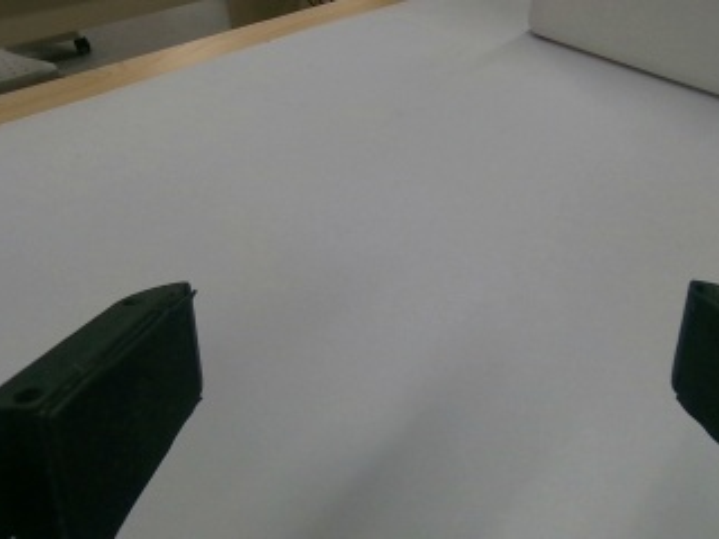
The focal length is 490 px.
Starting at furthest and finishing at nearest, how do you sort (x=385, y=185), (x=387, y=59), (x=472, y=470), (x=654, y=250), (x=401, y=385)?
(x=387, y=59) > (x=385, y=185) > (x=654, y=250) > (x=401, y=385) > (x=472, y=470)

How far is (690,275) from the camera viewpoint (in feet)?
0.703

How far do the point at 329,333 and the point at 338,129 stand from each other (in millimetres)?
160

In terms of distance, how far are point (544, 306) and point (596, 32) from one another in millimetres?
279

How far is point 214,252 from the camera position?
9.15 inches

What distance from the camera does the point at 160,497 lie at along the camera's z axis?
0.505 feet

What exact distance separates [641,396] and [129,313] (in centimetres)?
17.3

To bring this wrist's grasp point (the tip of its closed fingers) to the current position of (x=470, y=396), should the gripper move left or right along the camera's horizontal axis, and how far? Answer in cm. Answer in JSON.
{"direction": "right", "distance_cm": 2.5}

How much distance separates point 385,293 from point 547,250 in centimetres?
8.2

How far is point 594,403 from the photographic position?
0.563ft

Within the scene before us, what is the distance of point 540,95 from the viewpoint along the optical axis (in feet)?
1.103

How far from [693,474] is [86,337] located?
7.00 inches

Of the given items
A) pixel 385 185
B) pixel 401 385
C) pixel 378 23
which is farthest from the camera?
pixel 378 23

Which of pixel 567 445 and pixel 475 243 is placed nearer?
pixel 567 445

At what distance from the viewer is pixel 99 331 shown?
7.4cm

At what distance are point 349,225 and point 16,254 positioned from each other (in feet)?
0.510

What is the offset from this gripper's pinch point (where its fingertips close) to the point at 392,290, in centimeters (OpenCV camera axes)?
(-0.1, 0.2, 9.9)

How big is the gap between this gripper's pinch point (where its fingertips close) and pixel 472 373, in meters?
0.081

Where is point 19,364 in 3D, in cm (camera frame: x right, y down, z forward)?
(-12.9, 3.6, 19.1)

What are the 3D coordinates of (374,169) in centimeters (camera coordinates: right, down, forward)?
(0.9, -5.7, 27.7)

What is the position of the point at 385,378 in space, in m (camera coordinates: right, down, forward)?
(0.010, 0.041, 0.182)

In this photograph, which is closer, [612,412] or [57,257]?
[612,412]

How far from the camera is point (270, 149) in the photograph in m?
0.293

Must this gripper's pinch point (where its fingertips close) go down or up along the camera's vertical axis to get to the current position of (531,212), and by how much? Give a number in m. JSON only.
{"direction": "up", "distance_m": 0.037}

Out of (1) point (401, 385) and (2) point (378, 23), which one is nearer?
(1) point (401, 385)

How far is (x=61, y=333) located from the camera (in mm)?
201

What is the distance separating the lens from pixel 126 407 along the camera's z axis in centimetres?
7.1
